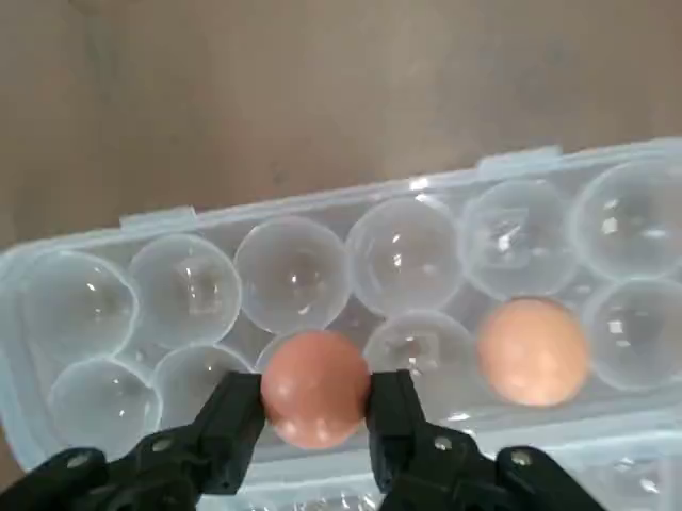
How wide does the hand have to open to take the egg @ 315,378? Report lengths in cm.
3.3

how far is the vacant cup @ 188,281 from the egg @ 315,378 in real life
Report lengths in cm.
9.6

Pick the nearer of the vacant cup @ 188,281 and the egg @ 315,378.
egg

